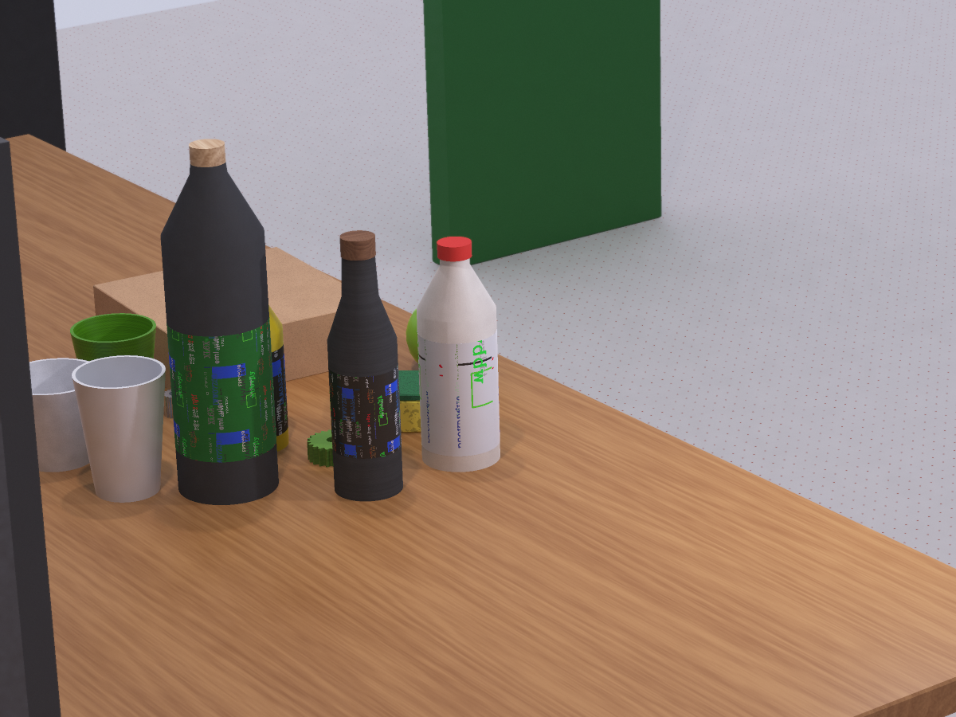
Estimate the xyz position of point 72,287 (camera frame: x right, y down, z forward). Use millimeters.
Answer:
(-429, -75, 3004)

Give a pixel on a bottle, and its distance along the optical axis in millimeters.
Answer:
[458,366], 2470 millimeters

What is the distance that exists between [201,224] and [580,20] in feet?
10.715

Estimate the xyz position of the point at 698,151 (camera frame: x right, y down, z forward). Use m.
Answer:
(0.485, -0.456, 6.263)

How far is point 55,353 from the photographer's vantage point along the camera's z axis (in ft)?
9.242

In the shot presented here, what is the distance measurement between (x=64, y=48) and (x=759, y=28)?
1781 mm

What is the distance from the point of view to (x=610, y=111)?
5.670 m

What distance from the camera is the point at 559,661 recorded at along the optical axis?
2154mm

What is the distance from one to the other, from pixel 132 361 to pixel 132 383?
0.066 feet

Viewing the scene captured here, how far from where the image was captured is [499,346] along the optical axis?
16.888 feet

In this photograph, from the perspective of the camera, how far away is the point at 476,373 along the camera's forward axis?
2476 mm

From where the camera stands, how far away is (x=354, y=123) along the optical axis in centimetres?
655.1

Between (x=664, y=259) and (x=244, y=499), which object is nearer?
(x=244, y=499)

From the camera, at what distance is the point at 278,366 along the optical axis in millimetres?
2538

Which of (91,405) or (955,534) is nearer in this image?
(91,405)

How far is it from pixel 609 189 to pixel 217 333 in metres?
3.379

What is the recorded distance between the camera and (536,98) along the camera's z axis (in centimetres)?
555.3

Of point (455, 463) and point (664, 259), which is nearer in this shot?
point (455, 463)
